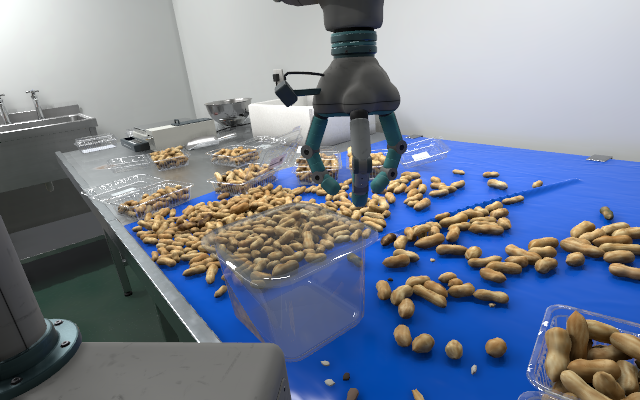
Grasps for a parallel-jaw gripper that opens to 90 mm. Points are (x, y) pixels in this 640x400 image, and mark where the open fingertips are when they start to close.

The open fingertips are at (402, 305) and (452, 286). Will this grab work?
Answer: No

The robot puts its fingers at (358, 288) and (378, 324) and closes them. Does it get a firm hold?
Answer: No

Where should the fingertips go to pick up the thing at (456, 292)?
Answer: [[398, 279], [420, 307]]

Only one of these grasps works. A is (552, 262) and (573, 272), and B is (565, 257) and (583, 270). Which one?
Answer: B

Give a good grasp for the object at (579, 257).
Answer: [[564, 258], [585, 270]]

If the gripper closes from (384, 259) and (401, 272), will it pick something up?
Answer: Yes

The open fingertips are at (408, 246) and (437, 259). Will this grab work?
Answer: No

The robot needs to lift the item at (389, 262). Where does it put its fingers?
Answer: [[386, 254], [415, 269]]

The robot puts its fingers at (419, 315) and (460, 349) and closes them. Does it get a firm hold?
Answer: No

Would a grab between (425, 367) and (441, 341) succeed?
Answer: No

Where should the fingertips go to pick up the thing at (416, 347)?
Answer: [[392, 327], [431, 364]]

